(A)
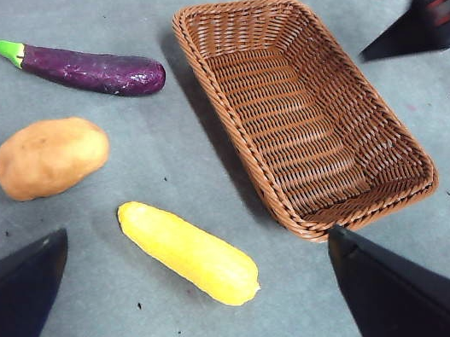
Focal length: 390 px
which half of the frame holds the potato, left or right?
left
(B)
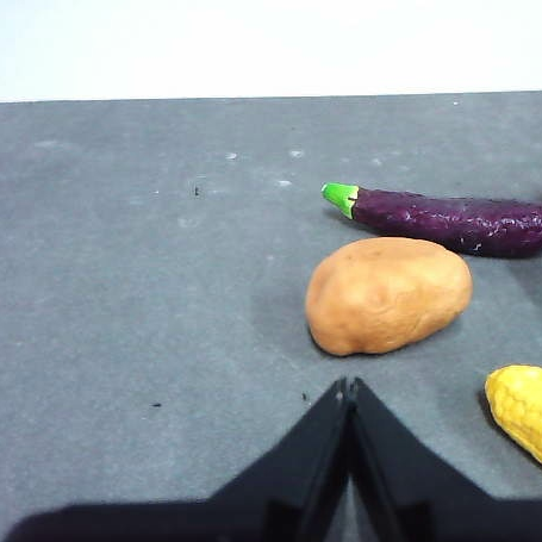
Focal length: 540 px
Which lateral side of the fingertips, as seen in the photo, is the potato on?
right
